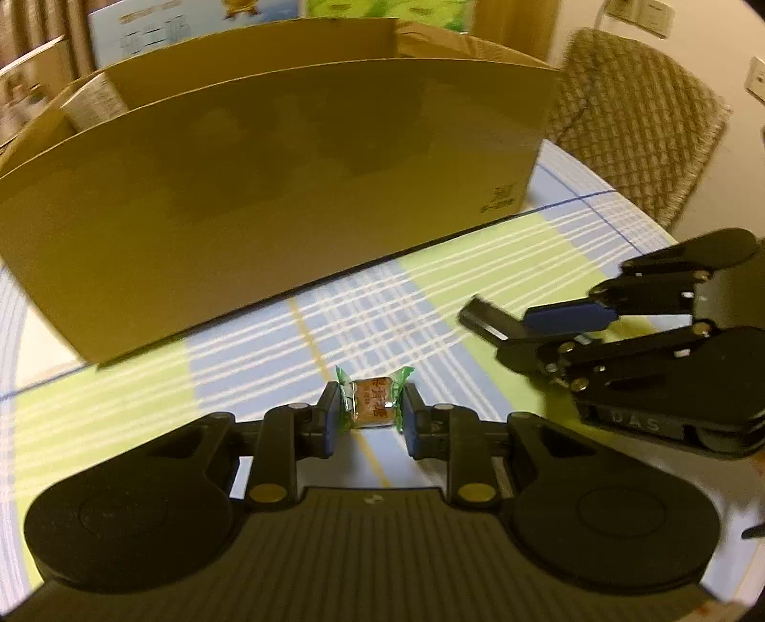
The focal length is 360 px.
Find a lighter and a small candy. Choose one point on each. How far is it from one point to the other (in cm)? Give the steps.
Lighter: at (486, 320), depth ≈ 18.9 cm
Small candy: at (370, 401), depth ≈ 14.4 cm
Difference in the image plane ≈ 7.0 cm
Depth difference = 18.9 - 14.4 = 4.5 cm
Straight-line distance = √(difference in the image plane² + depth difference²) = √(7.0² + 4.5²) = 8.3 cm
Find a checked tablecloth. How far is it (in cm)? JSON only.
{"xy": [382, 315], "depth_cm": 20.5}
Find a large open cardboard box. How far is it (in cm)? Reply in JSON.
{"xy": [286, 191], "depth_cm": 15.4}
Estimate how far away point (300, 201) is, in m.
0.16
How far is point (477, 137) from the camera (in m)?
0.18
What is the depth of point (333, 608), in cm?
3.5
